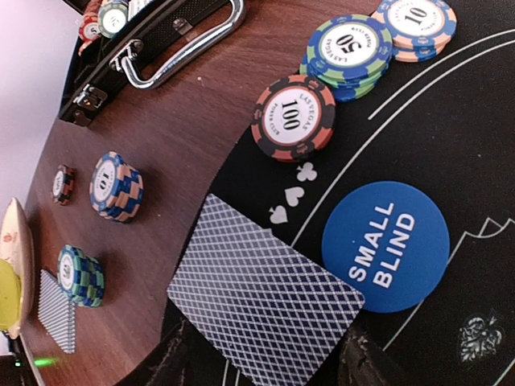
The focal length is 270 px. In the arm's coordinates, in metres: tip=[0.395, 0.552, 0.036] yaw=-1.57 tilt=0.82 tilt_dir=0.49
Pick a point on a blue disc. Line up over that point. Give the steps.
Blue disc: at (387, 244)
Where the gripper would land: (281, 329)
Gap right in the image ≈ 0.045 m
Gap up in the image ≈ 0.033 m
Image right, in the arm's axes = (cos(yaw), sin(yaw)) = (cos(-1.57), sin(-1.57)) = (0.001, -1.000)
Image up, in the arm's axes = (-sin(yaw), cos(yaw)) = (1.000, 0.001)
Move = gap right × image right + gap up × image up = 0.045 × (0.001, -1.000) + 0.033 × (1.000, 0.001) = (0.033, -0.045) m
Target = tip + move = (0.395, 0.552) + (0.033, -0.045) = (0.428, 0.507) m
Distance to move = √(0.033² + (-0.045)²) = 0.056 m
Lined up before moving (within 0.02 m)? 0.056 ≥ 0.02, so no
